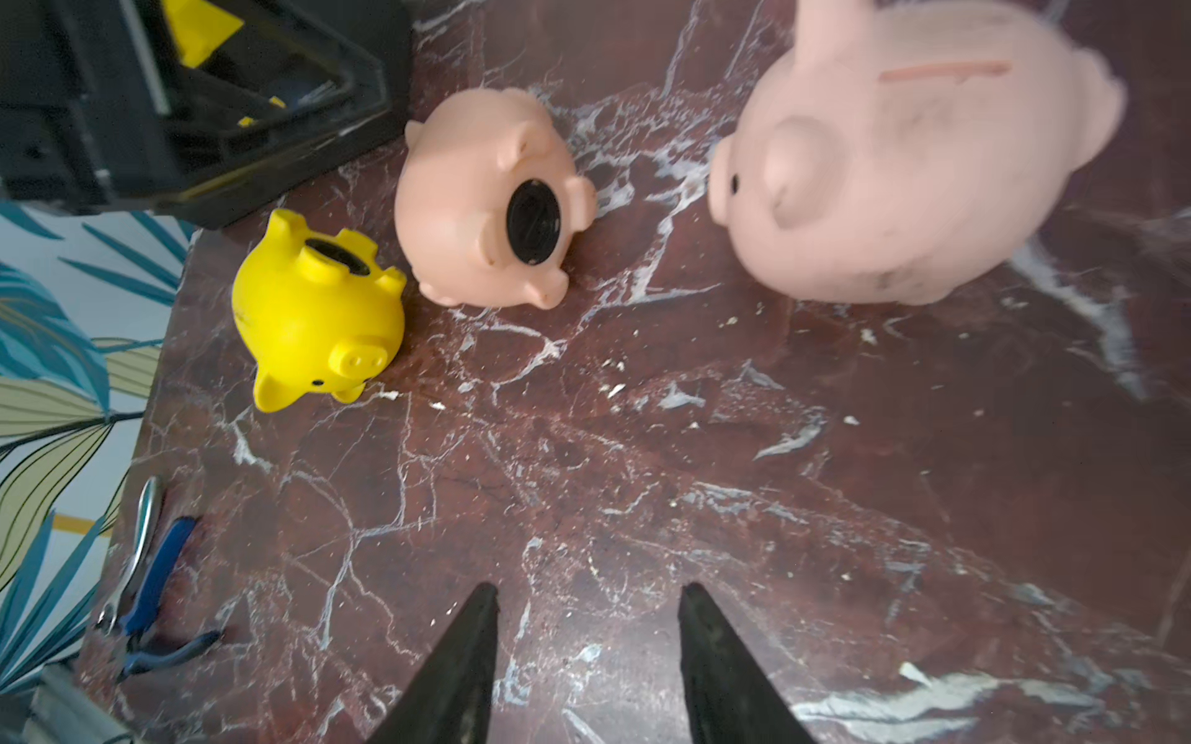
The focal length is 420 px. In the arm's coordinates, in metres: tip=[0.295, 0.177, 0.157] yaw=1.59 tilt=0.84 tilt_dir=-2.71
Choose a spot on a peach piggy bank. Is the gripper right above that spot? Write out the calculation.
Peach piggy bank: at (895, 163)
Where the gripper would land: (698, 547)
Offset right in the picture: about 0.086 m
Offset up in the picture: about 0.118 m
Picture right, in the arm's axes = (cos(yaw), sin(yaw)) = (cos(1.59), sin(1.59)) = (-0.019, 1.000)
Picture up, in the arm's axes = (-sin(yaw), cos(yaw)) = (-1.000, -0.019)
Move = offset right * picture right + offset up * picture up = 0.086 * (-0.019, 1.000) + 0.118 * (-1.000, -0.019) = (-0.120, 0.084) m
Target = tip + move = (0.295, 0.177) + (-0.120, 0.084) = (0.175, 0.261) m
Distance to move = sqrt((-0.120)^2 + 0.084^2) = 0.146 m
Lined up (within 0.02 m)? 0.146 >= 0.02, so no
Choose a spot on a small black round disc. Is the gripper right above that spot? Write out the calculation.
Small black round disc: at (535, 215)
Where the gripper would land: (698, 547)
Offset right in the picture: about -0.068 m
Offset up in the picture: about 0.165 m
Picture right, in the arm's axes = (cos(yaw), sin(yaw)) = (cos(1.59), sin(1.59)) = (-0.019, 1.000)
Picture up, in the arm's axes = (-sin(yaw), cos(yaw)) = (-1.000, -0.019)
Move = offset right * picture right + offset up * picture up = -0.068 * (-0.019, 1.000) + 0.165 * (-1.000, -0.019) = (-0.164, -0.071) m
Target = tip + move = (0.295, 0.177) + (-0.164, -0.071) = (0.131, 0.106) m
Distance to move = sqrt((-0.164)^2 + (-0.071)^2) = 0.179 m
Lined up (within 0.02 m)? 0.179 >= 0.02, so no
